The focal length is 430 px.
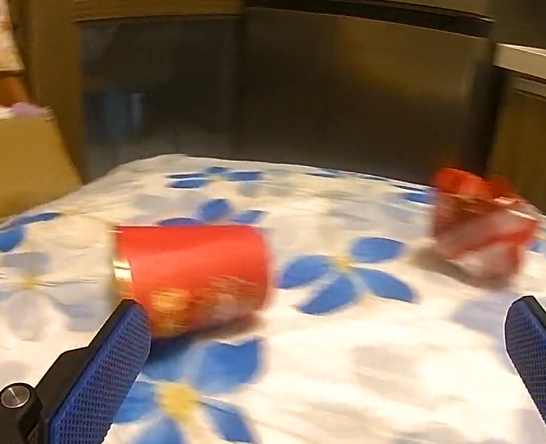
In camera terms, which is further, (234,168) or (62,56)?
(62,56)

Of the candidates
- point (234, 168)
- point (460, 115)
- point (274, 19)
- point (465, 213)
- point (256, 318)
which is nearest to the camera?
point (256, 318)

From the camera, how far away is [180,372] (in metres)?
0.210

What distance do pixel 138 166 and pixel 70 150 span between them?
63.6cm

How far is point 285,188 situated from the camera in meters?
0.441

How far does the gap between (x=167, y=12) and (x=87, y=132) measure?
38.4 centimetres

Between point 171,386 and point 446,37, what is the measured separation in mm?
778

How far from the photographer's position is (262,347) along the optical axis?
0.769 feet

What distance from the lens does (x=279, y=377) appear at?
0.215 meters

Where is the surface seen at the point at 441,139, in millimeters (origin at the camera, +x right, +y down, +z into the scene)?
(337, -164, 813)

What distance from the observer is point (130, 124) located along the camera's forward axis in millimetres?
1160

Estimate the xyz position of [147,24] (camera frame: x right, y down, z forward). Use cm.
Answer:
(-35.2, -52.0, 104.5)

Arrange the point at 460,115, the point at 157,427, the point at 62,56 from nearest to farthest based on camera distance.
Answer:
the point at 157,427, the point at 460,115, the point at 62,56

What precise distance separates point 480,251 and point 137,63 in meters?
1.056

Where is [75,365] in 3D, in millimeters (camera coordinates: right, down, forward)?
(-43, 31, 83)

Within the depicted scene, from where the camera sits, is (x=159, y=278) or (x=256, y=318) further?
(x=256, y=318)

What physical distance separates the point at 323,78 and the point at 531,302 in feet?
3.157

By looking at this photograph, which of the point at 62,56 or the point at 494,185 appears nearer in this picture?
the point at 494,185

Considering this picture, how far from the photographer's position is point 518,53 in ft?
2.364

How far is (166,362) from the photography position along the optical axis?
0.707 feet

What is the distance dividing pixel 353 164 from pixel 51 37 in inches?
31.45

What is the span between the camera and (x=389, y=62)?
83.7cm

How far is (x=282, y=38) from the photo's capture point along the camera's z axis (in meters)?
1.051
